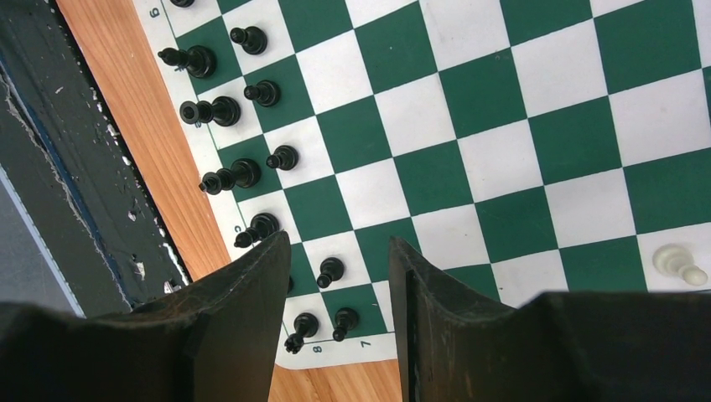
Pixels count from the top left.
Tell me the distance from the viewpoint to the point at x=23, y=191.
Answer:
About 29.2 centimeters.
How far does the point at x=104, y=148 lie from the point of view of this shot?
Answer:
That's 26.5 centimeters.
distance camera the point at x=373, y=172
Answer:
About 21.4 centimeters.
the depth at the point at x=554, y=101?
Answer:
18.1 centimeters or so.
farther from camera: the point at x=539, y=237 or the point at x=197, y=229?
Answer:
The point at x=197, y=229 is further away.
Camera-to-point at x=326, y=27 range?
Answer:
20.1 centimeters or so.
